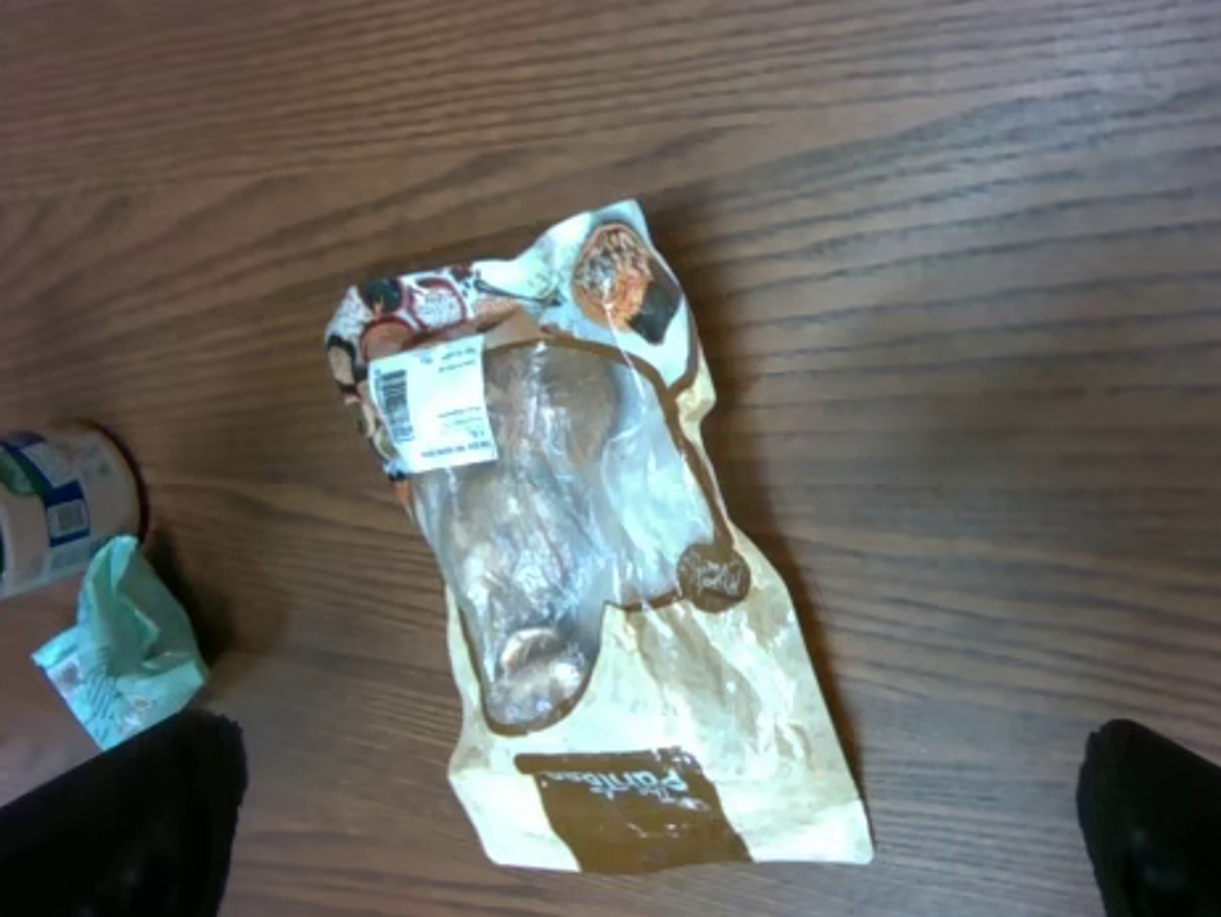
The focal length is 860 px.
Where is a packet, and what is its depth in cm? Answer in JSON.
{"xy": [646, 759], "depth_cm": 27.6}
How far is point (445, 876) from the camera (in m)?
0.364
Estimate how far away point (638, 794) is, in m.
0.286
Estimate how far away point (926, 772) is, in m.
0.268
